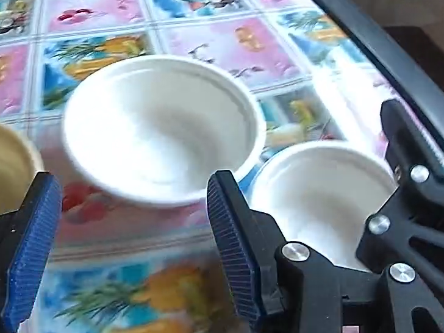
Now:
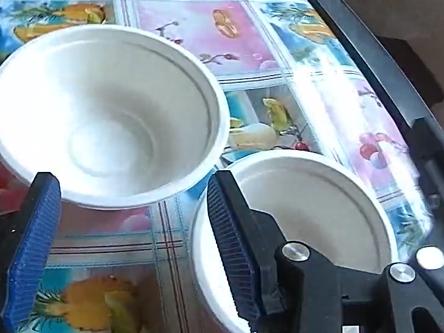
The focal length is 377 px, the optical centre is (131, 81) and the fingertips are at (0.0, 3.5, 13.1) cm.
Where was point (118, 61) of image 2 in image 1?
[165, 85]
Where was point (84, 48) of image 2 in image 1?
[136, 78]
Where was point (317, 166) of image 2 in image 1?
[342, 152]
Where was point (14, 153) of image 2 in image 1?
[93, 173]
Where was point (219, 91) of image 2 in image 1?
[252, 100]
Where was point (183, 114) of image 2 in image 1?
[225, 123]
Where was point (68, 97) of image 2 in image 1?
[130, 121]
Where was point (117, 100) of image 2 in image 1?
[169, 118]
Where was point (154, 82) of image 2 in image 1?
[197, 99]
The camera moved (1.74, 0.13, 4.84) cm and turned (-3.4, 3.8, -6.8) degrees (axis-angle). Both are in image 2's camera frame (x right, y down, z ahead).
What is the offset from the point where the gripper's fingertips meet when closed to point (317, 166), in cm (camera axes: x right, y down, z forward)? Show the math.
Same point in image 1: (342, 152)
Lens distortion: too large to triangulate
Depth ≈ 21.7 cm
Right of the camera ≈ 11.9 cm
Down from the camera ≈ 5.4 cm
From the fingertips = (right, down, depth) − fingertips = (11.9, 5.4, 21.7) − (0.0, 3.5, 13.1) = (11.9, 1.9, 8.6) cm
Between the fingers? no
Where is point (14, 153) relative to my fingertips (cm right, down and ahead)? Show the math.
Same point in image 1: (93, 173)
Lens distortion: too large to triangulate
Depth ≈ 19.4 cm
Right of the camera ≈ -6.3 cm
Down from the camera ≈ 3.9 cm
From the fingertips = (right, down, depth) − fingertips = (-6.3, 3.9, 19.4) − (0.0, 3.5, 13.1) = (-6.3, 0.4, 6.3) cm
Between the fingers? no
